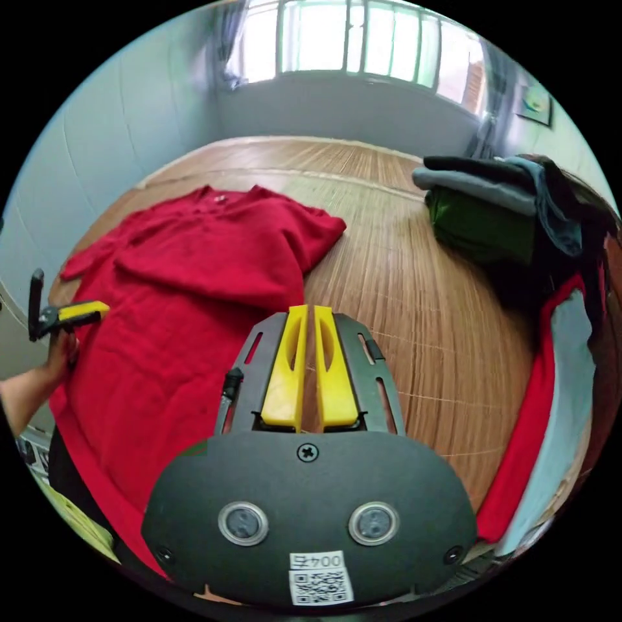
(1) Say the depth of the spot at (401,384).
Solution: Its depth is about 178 millimeters.
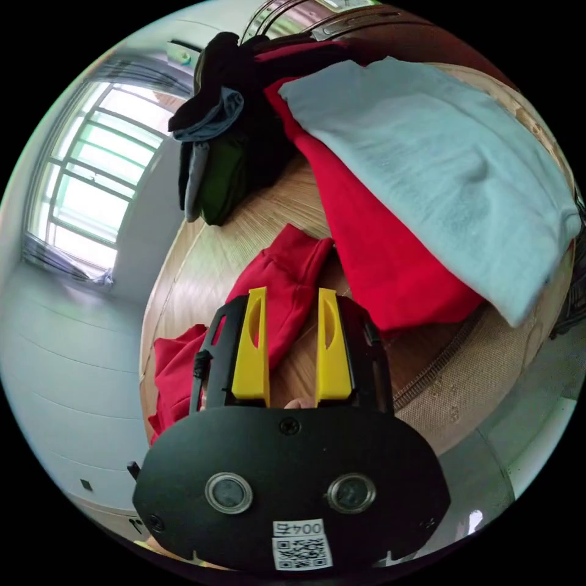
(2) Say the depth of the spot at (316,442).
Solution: Its depth is about 40 millimeters.
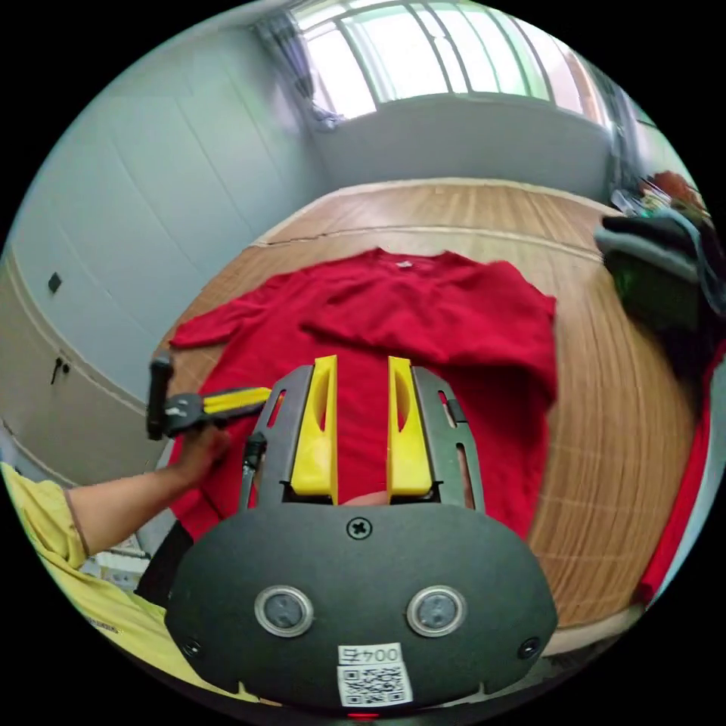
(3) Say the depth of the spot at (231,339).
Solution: Its depth is about 452 millimeters.
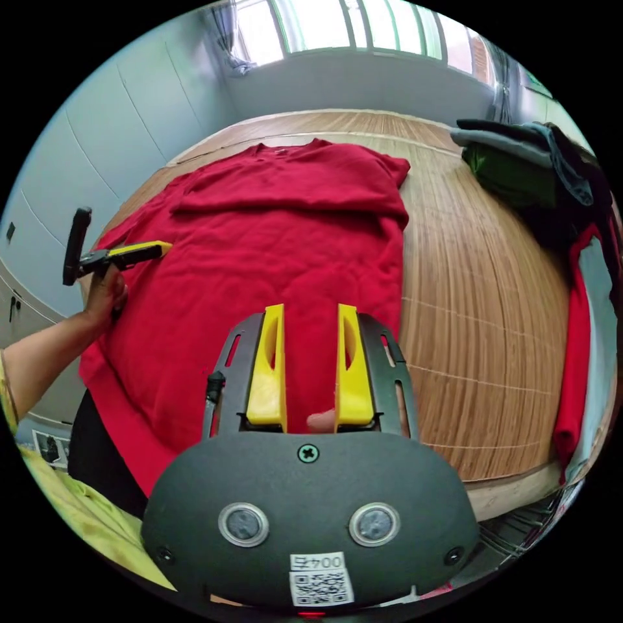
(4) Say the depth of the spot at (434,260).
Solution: Its depth is about 184 millimeters.
